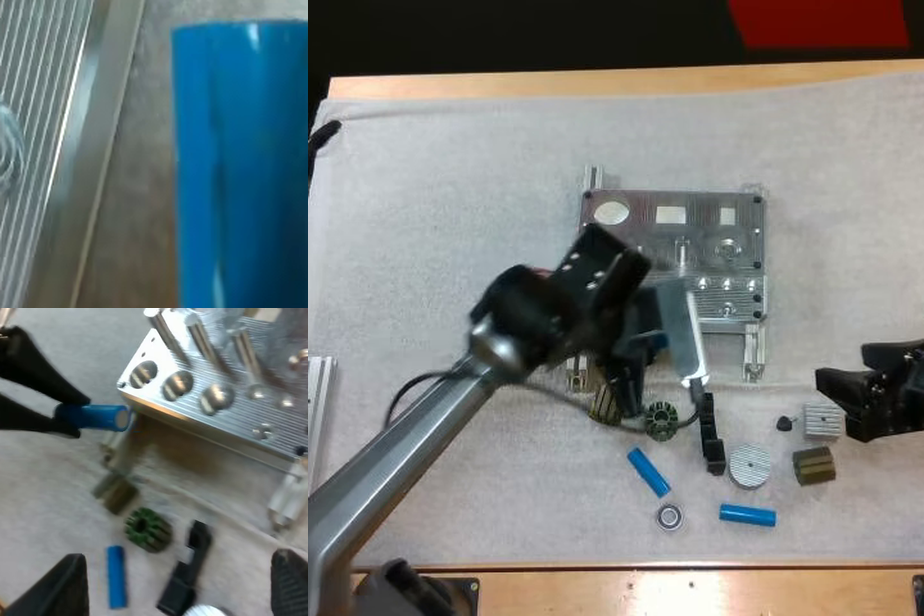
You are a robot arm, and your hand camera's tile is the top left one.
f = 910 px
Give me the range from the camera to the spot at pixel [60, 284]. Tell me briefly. Estimated at 26.4cm.
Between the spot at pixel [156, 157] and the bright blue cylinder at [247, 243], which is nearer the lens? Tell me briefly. The bright blue cylinder at [247, 243], I think.
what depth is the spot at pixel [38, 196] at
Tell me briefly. Estimated at 24.8cm.
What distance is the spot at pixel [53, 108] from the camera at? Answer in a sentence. Its depth is about 24.6cm.
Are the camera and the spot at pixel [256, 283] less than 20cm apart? yes
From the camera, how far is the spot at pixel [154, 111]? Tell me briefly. About 29.5cm from the camera.
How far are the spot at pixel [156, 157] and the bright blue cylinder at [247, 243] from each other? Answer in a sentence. The distance is about 21.1cm.
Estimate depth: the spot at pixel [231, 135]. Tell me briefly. Close to 8.1cm.
